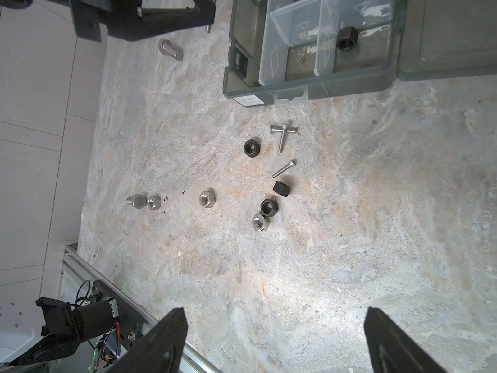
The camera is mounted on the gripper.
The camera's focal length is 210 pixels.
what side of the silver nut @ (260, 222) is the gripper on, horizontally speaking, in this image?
right
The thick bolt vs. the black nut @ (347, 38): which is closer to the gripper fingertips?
the black nut
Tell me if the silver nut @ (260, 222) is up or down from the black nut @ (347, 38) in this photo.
down
